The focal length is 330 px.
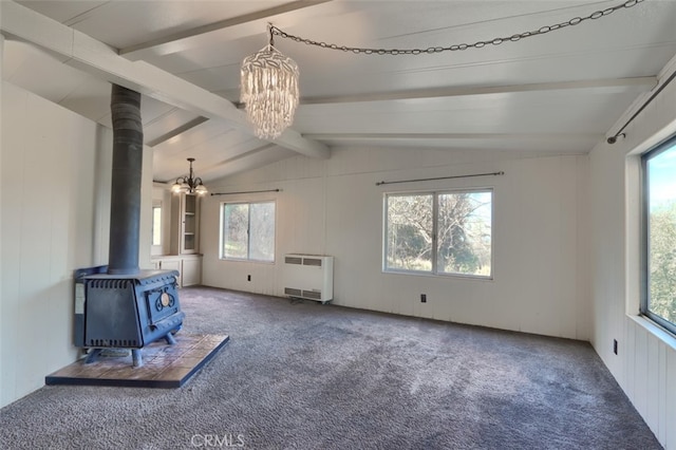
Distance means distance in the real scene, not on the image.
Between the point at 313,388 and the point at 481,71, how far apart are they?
8.42 feet

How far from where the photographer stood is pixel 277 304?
539 cm

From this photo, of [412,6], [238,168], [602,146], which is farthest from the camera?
[238,168]

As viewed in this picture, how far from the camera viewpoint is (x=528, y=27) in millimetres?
1715

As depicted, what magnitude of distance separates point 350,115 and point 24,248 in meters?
2.91

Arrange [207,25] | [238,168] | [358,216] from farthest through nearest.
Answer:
1. [238,168]
2. [358,216]
3. [207,25]

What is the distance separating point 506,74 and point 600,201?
5.98 ft

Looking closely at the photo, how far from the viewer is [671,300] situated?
2010 mm

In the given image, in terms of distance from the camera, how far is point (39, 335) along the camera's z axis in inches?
98.3

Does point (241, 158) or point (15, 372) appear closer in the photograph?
point (15, 372)

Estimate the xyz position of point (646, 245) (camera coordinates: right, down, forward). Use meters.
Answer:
(2.17, 0.14, 2.35)

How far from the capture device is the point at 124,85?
264 cm

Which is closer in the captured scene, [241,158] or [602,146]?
[602,146]

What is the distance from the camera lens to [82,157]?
2.88m

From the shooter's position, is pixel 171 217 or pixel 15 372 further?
pixel 171 217

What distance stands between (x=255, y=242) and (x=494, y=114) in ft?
16.0

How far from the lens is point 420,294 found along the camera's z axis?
468 cm

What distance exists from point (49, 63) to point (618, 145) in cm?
440

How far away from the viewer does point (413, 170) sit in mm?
4785

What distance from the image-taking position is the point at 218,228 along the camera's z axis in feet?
22.7

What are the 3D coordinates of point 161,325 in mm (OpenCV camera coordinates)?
(-1540, 878, 2912)

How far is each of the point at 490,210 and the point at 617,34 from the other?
2.77 meters

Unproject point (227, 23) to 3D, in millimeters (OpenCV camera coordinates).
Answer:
(-641, -1169, 1943)
